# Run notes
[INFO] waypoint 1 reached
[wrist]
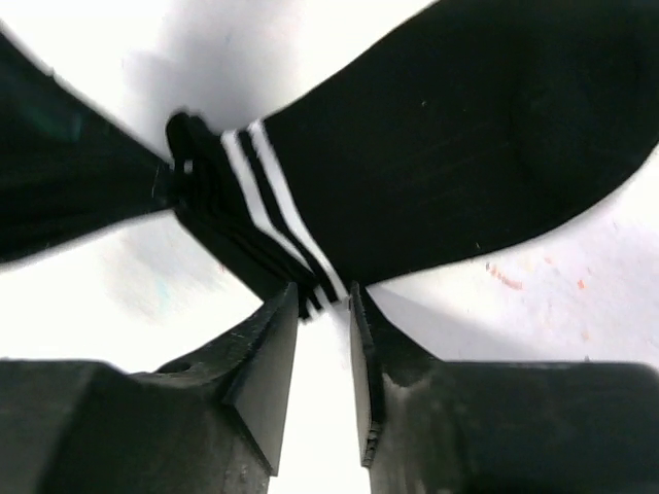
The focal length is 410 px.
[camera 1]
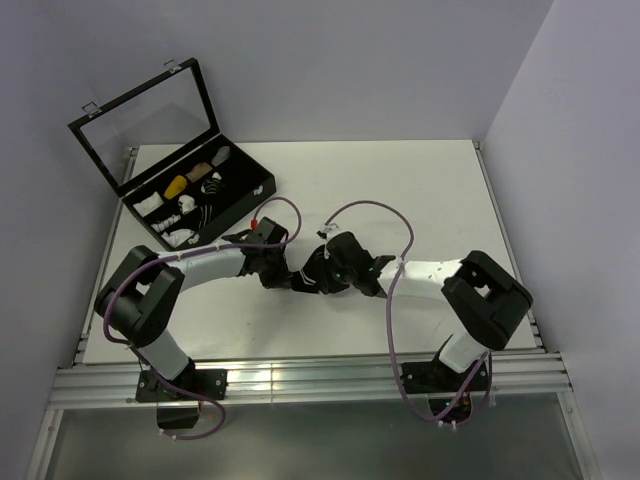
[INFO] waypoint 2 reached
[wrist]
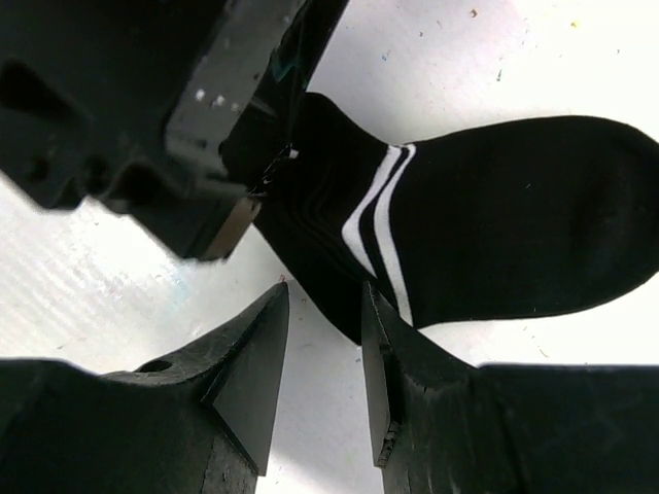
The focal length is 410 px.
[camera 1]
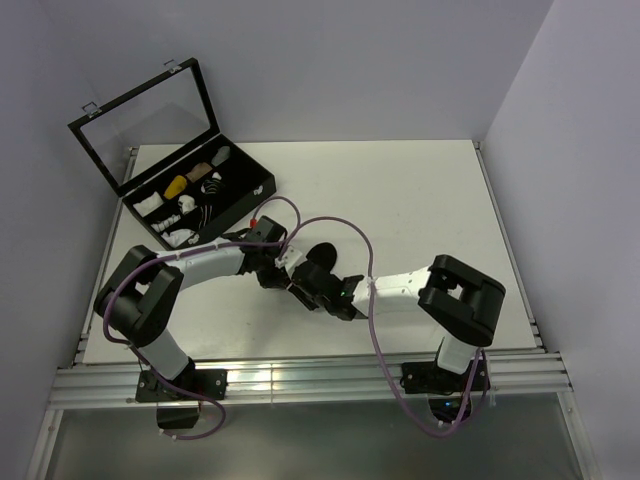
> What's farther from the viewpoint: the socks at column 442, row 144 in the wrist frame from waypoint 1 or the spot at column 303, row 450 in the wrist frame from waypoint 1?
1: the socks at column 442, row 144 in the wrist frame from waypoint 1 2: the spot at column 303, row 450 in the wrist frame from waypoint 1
2
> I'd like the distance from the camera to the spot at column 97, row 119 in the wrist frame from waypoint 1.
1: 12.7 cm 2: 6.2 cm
1
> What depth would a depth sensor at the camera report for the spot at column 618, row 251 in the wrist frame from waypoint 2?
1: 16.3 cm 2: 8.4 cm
1
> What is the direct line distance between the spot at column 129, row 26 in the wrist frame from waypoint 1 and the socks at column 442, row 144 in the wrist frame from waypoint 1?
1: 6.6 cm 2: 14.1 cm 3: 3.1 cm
2
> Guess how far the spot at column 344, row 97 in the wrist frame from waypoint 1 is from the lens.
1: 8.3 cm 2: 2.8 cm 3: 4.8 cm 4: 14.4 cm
4
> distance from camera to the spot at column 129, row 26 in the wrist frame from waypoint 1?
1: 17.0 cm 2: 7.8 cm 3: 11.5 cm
1
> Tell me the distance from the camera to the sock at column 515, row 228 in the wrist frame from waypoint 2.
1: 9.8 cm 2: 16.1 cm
2
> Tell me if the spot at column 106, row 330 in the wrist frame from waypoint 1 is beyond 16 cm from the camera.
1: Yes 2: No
1
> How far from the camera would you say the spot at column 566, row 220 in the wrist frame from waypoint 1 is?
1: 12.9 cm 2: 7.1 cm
1
